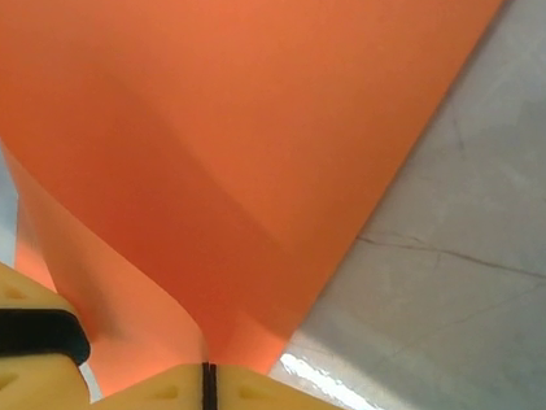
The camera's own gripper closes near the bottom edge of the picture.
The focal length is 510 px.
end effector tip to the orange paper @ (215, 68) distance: 5.9 cm
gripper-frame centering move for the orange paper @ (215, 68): right 0.1 cm, up 5.3 cm
